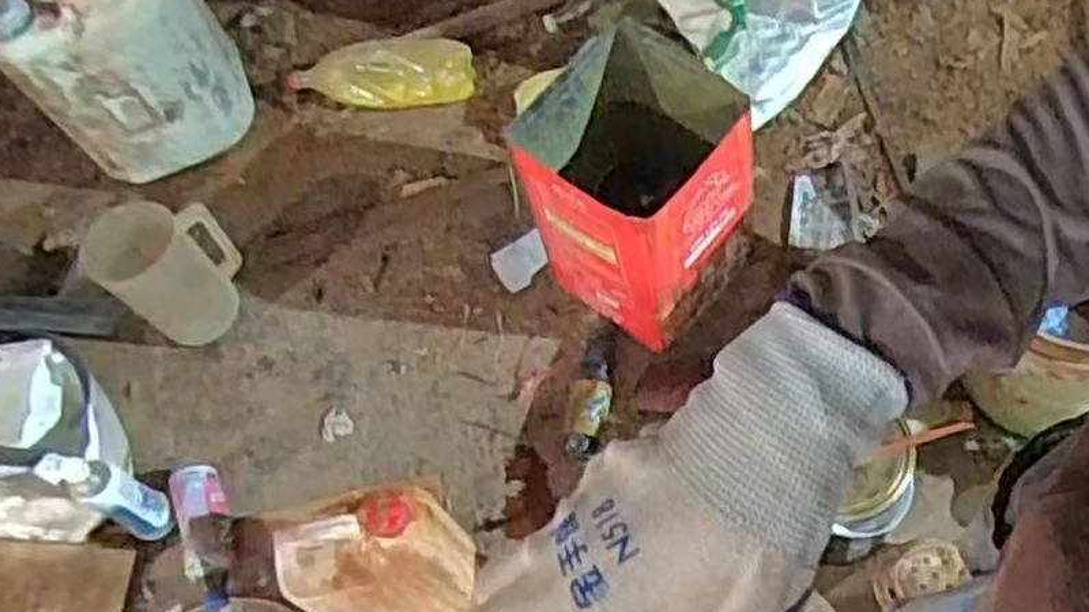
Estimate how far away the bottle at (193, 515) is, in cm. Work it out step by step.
Endpoints: (192, 463), (222, 609)
Actual size: about 20.4 cm
Size in the image = sqrt((222 - 192)^2 + (609 - 463)^2) = 149 px
Focal length: about 1010 px
Depth = focal length * actual size / size in the image = 1010 * 20.4 / 149 = 138.3 cm
